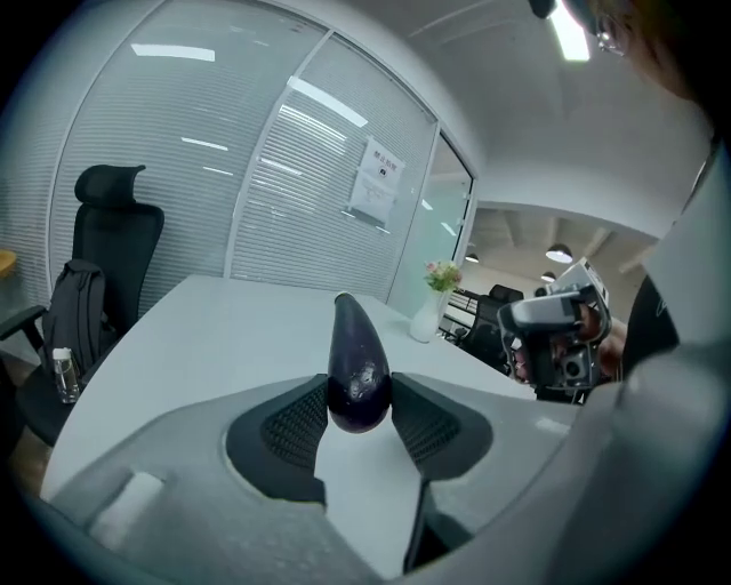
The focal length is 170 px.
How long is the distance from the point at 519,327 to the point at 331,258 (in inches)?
38.10

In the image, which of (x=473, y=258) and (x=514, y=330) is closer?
(x=514, y=330)

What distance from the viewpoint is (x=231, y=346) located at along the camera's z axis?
1.014ft

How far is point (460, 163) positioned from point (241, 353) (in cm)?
244.2

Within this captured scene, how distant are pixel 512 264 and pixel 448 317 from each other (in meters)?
4.374

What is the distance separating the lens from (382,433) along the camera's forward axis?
22.8 cm

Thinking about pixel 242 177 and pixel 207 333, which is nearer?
pixel 207 333

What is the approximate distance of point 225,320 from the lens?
38.9 centimetres

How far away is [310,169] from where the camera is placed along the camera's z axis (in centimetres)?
77.1

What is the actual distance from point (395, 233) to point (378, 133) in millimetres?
714

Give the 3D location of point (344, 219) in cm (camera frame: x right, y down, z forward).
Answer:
(-12.2, -42.1, 97.5)

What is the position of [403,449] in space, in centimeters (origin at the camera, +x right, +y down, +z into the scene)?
(5.9, 24.2, 20.4)

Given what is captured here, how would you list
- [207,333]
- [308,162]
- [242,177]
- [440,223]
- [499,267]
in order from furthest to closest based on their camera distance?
[499,267] → [440,223] → [308,162] → [242,177] → [207,333]

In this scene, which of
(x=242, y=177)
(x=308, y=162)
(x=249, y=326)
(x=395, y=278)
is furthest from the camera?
(x=395, y=278)

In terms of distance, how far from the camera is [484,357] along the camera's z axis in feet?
4.769

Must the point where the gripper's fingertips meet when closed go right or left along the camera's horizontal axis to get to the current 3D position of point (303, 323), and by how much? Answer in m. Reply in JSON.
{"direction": "left", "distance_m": 0.201}

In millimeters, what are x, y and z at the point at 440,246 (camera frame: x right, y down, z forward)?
(791, -470, 1697)

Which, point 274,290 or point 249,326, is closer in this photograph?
point 249,326

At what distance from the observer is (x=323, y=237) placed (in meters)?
0.935

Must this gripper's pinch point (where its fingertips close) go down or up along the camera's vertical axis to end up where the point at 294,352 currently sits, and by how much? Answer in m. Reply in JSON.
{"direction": "down", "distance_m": 0.090}

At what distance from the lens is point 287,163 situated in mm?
699

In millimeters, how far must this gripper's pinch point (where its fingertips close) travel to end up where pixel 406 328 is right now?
670

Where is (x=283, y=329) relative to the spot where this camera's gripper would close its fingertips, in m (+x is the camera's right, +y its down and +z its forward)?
(-0.235, 0.056, 0.342)

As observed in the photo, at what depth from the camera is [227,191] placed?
59.1 cm

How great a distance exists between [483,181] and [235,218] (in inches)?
104.94

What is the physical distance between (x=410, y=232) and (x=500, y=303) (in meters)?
1.199

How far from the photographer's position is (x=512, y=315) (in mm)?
134
